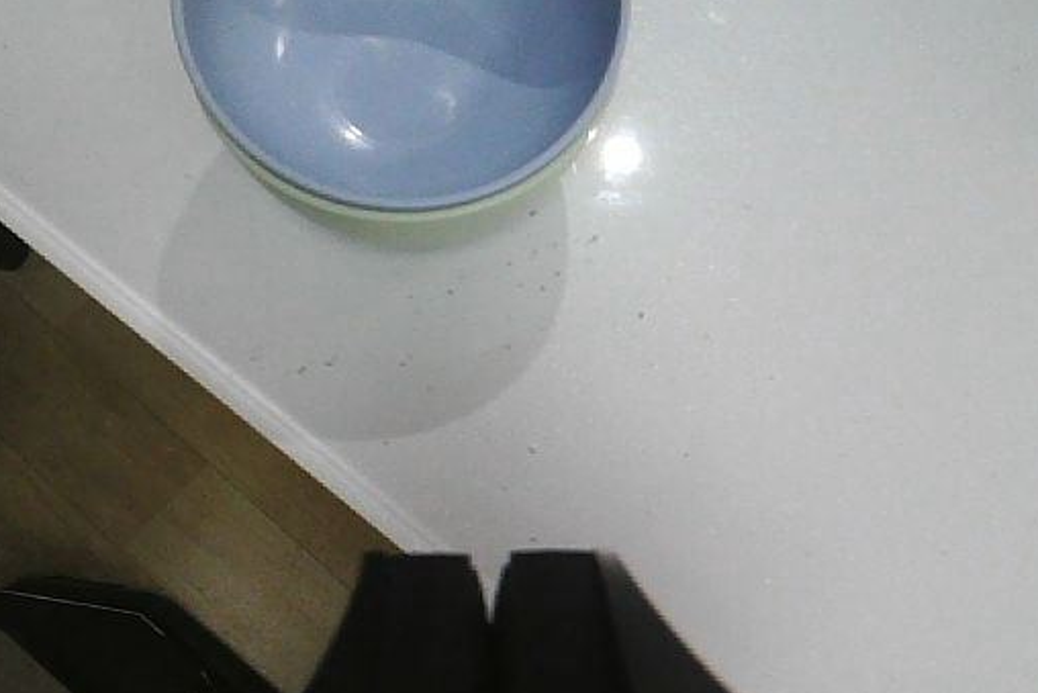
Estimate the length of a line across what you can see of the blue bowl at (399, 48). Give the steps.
Physical size ≈ 12.9 cm
Edges: (180, 51), (620, 51)
Apparent size = 620 - 180 = 440 px
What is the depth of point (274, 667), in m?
1.07
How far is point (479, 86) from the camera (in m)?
0.36
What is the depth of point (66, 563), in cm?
111.0
